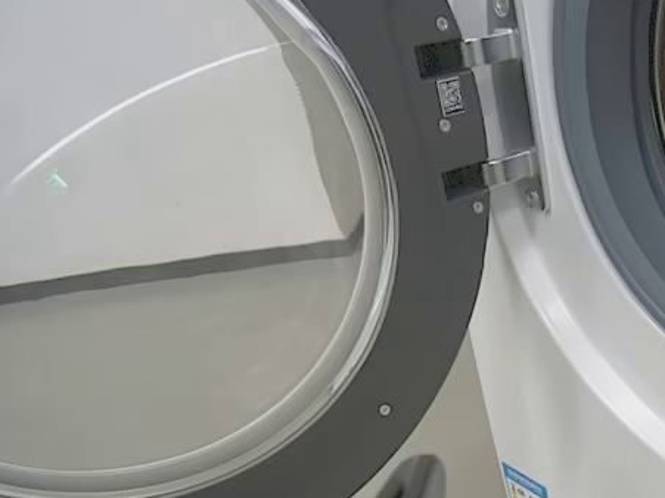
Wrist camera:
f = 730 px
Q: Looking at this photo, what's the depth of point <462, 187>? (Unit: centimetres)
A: 51.6
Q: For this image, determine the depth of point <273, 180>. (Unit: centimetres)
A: 46.8
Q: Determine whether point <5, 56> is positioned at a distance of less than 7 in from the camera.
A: no
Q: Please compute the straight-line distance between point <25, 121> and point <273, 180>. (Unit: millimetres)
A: 119
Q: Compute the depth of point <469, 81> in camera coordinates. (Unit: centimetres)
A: 49.9
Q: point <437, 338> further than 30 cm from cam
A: yes
